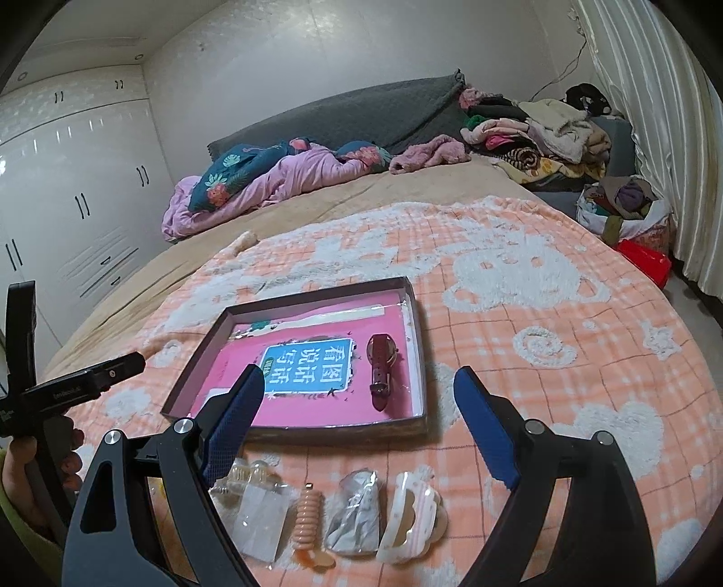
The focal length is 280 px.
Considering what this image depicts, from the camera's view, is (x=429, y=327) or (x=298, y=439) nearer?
(x=298, y=439)

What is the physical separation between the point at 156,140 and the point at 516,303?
131.94 inches

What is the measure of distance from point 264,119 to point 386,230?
2.07 meters

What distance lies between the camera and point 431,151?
1.32 m

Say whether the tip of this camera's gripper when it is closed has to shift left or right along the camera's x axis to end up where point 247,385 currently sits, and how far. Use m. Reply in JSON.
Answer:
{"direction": "left", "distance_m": 0.046}

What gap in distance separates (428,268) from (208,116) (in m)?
2.70

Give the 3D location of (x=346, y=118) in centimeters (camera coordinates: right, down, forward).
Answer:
(-9.2, -131.7, 173.5)

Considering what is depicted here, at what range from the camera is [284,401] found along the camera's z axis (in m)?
0.29

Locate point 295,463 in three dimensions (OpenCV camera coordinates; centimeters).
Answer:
(-6.0, 15.7, 22.4)

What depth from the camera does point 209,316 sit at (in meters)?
0.50

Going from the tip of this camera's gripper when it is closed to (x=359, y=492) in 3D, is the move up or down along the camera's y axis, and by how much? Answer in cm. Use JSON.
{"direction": "down", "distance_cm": 11.2}

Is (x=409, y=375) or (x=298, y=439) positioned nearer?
(x=298, y=439)

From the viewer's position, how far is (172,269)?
97.4 cm

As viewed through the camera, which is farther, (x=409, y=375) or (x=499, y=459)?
(x=409, y=375)

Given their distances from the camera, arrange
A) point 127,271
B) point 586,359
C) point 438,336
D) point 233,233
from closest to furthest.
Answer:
point 586,359 < point 438,336 < point 233,233 < point 127,271

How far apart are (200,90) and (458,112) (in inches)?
92.08

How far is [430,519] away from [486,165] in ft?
4.45

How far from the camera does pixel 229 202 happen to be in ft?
4.68

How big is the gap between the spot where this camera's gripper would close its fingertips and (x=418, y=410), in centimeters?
14.5

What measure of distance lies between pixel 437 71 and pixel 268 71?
139.8 cm

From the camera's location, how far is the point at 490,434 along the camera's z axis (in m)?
0.08

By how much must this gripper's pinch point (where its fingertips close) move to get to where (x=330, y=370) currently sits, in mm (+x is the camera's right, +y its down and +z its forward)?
(-34, 49, 183)

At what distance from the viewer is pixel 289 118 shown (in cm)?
180.4

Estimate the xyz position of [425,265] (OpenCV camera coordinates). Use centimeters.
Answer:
(11.5, -5.5, 47.1)

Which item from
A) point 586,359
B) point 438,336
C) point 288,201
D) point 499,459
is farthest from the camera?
point 288,201

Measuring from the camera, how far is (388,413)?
0.814 feet

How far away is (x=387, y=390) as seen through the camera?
229 mm
